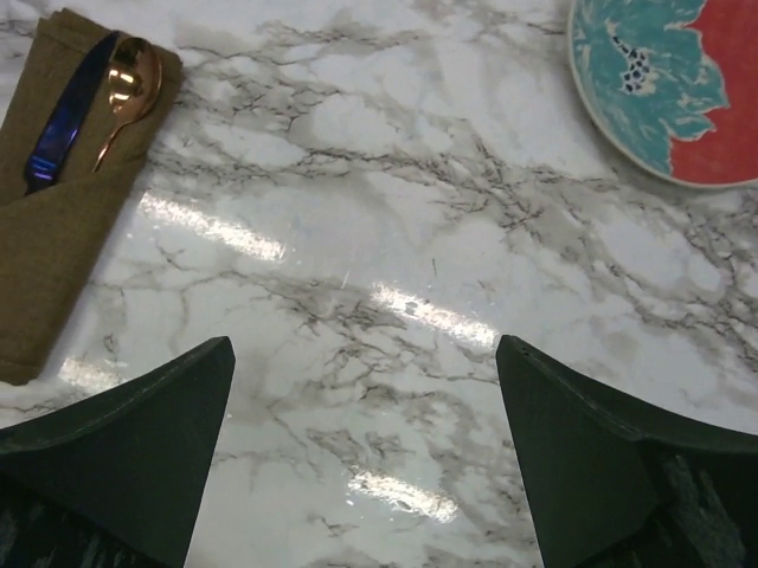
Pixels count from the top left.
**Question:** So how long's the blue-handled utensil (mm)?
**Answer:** 121 mm.

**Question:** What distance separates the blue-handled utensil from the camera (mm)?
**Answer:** 300 mm.

